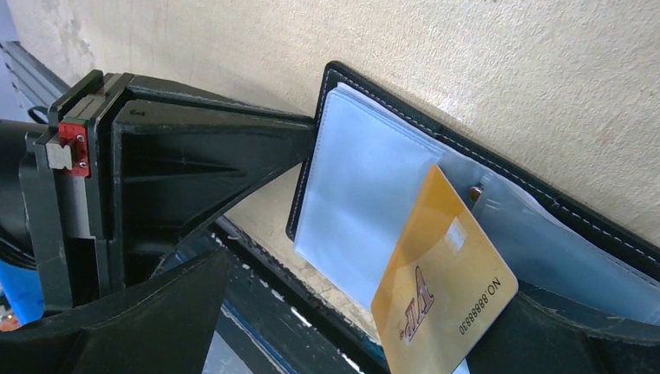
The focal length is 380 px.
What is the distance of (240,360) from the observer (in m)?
0.329

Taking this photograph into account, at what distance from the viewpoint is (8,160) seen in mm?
140

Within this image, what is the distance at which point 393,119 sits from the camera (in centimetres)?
14.3

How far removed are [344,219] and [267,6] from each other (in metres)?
0.104

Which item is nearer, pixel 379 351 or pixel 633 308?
pixel 633 308

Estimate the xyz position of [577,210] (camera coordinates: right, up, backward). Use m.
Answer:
(0.075, -0.007, -0.111)

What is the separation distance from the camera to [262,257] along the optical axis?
0.262 meters

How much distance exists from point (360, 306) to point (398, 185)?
0.083 meters

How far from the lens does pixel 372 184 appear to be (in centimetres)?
15.9

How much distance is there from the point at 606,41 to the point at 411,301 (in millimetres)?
101

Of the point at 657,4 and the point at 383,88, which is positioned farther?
the point at 383,88

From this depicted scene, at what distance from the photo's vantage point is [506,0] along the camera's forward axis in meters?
0.108

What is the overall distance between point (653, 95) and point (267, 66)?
15.2 centimetres

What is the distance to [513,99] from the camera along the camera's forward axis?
0.379 ft

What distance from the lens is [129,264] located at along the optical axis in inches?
6.44

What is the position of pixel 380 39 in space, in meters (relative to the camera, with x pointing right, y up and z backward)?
(0.019, 0.055, -0.140)

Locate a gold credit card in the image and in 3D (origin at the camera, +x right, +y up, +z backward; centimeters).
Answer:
[441,302], at (3.7, -3.8, -12.2)

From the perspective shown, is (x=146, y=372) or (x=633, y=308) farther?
(x=633, y=308)
